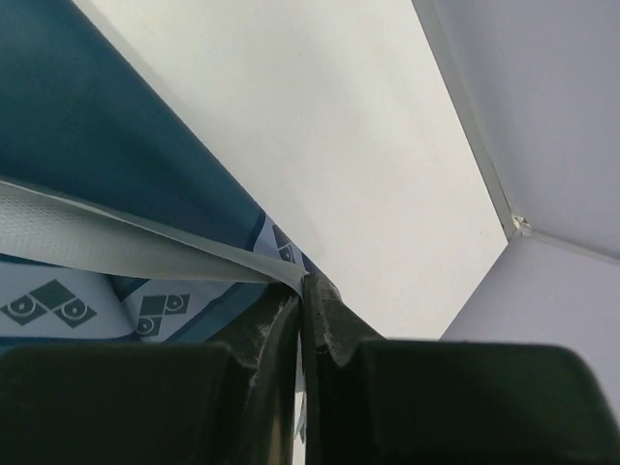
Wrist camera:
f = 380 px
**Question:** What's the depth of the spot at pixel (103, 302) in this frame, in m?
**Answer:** approximately 0.197 m

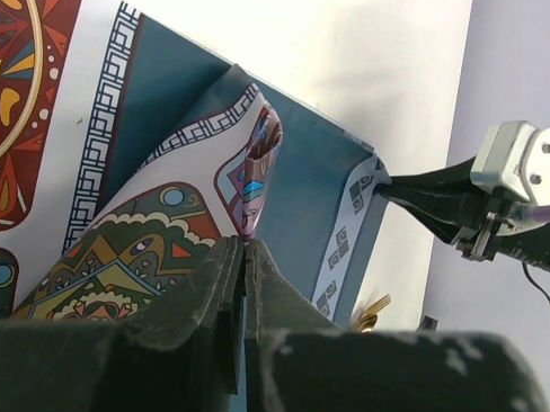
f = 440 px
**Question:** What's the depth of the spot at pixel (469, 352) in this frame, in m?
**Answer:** approximately 0.033 m

